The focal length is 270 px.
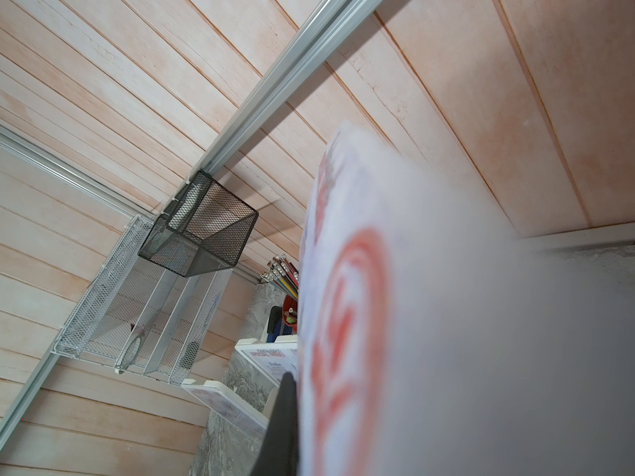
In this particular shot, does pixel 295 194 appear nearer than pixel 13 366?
Yes

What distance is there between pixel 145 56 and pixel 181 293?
58.4 cm

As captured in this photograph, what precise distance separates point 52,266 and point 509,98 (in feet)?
3.141

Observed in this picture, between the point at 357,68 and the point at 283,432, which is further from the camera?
the point at 357,68

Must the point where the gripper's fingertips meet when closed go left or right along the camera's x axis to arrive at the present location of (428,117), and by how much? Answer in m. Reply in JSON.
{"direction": "right", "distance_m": 0.130}

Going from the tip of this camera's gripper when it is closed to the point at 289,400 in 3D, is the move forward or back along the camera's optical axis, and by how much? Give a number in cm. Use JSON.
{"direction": "back", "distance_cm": 1.8}

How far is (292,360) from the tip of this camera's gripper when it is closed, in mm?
268

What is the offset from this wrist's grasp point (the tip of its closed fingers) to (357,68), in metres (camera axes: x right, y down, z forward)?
(0.048, -0.219, 0.191)

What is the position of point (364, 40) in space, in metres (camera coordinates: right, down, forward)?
(0.046, -0.181, 0.263)

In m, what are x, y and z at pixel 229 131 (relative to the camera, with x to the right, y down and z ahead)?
(-0.118, -0.133, 0.345)

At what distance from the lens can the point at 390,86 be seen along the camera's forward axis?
29.2cm

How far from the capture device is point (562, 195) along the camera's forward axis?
341 mm

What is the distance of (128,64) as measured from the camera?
363 mm

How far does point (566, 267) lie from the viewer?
0.348 m

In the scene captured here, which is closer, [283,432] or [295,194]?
[283,432]

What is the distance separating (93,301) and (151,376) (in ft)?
0.743

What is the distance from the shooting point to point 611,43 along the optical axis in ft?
0.720

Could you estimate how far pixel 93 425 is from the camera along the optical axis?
641 millimetres

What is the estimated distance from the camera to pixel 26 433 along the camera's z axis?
566mm

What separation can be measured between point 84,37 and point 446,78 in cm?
47.1

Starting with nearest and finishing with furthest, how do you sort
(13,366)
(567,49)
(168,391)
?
1. (567,49)
2. (13,366)
3. (168,391)

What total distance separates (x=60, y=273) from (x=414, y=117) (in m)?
0.869

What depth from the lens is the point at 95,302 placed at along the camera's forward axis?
62.1 centimetres

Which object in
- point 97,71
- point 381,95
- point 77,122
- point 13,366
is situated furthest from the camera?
point 13,366

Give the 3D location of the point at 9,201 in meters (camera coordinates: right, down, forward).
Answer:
(-0.759, -0.083, 0.597)

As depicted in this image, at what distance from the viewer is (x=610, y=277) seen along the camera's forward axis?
12.43 inches

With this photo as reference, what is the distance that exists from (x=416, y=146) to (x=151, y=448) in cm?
94.7
